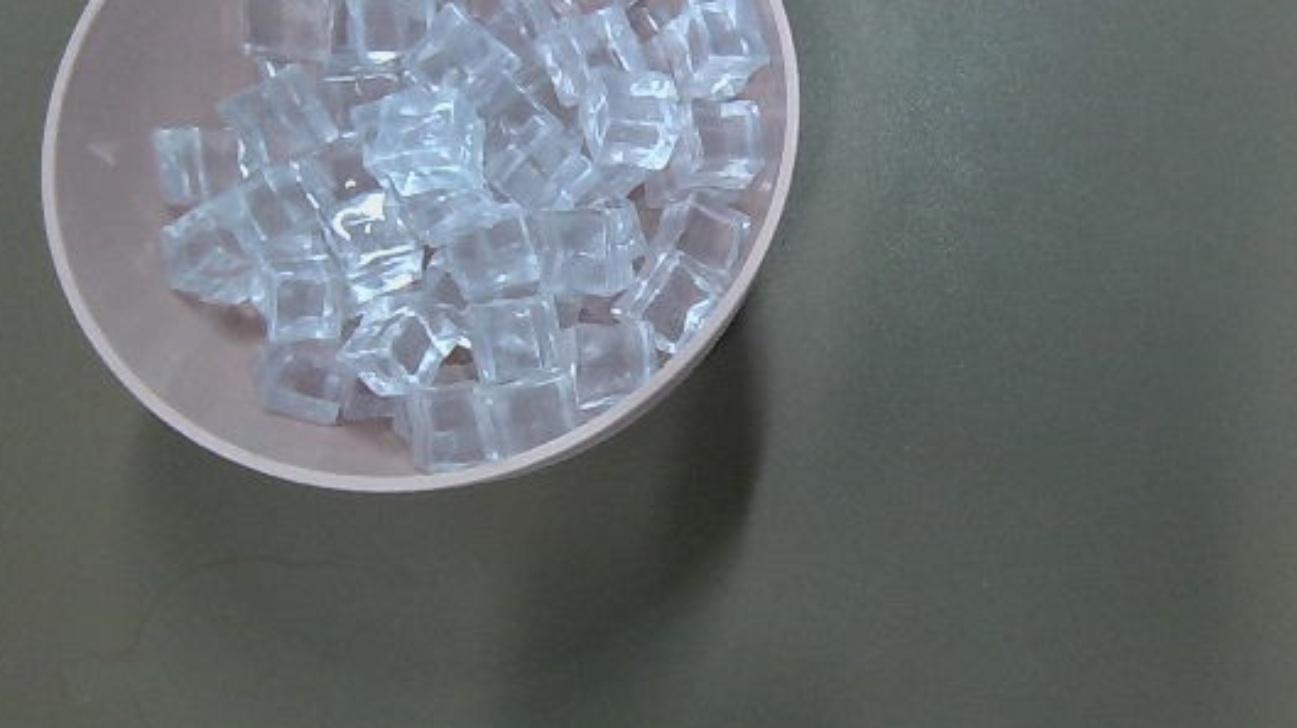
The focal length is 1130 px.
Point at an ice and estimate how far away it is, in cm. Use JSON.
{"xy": [628, 111], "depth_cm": 33.2}
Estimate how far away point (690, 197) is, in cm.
33.6
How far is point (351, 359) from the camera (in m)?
0.326
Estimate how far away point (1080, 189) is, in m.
0.386
